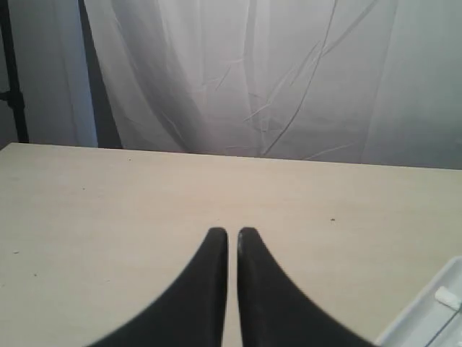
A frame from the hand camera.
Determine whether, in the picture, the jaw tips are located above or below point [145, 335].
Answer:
The jaw tips appear above point [145, 335] in the picture.
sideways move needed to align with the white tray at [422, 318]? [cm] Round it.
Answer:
Something like 22 centimetres right.
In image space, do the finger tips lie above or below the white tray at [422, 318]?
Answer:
In the image, the finger tips are above the white tray at [422, 318].
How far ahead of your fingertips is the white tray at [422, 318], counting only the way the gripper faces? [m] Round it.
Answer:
The white tray at [422, 318]: 0.22 metres.
